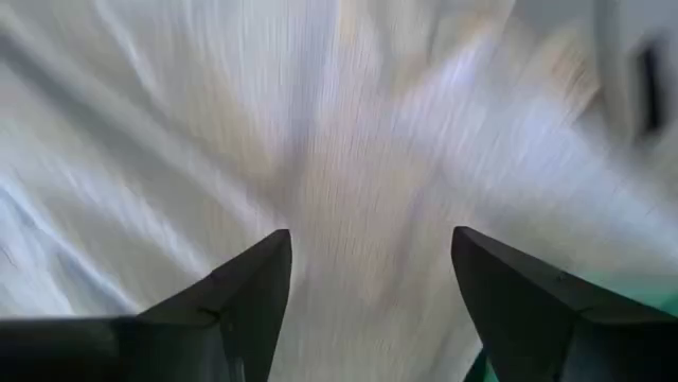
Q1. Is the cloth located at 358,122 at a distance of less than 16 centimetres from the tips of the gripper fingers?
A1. Yes

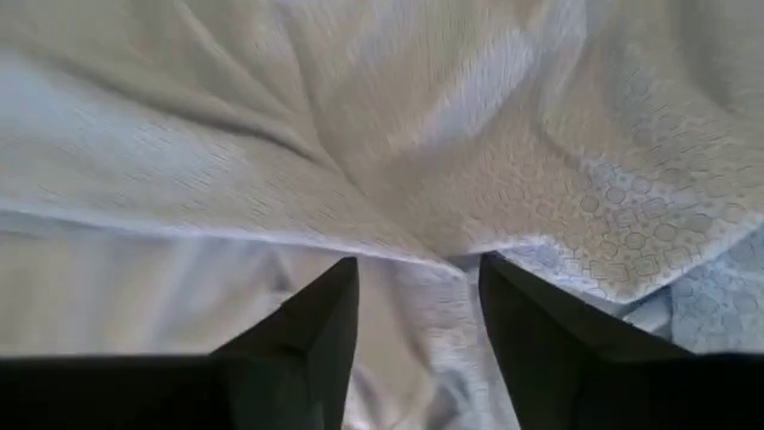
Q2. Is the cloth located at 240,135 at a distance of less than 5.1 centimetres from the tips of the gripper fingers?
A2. No

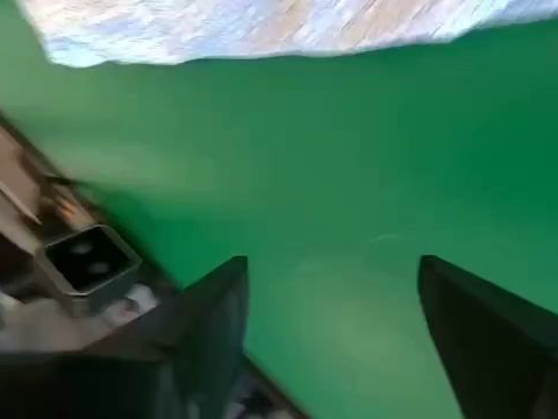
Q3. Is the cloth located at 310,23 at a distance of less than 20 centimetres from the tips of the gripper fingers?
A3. Yes

